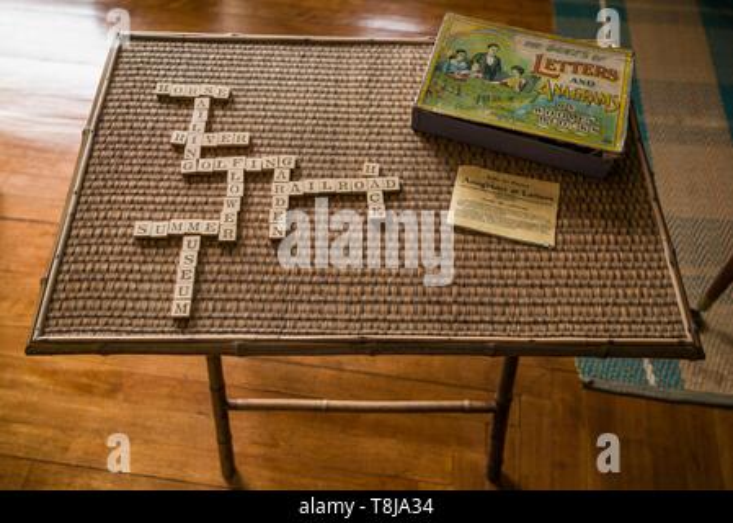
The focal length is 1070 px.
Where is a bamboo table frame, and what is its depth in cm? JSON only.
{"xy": [342, 342], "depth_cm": 93.0}
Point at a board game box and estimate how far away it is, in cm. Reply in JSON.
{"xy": [528, 93], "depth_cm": 106.0}
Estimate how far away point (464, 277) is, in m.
0.971
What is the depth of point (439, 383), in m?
1.346
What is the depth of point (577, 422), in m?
1.311
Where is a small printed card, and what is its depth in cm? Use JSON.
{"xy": [505, 205], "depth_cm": 102.2}
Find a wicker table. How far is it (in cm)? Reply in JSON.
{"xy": [332, 303], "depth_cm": 95.3}
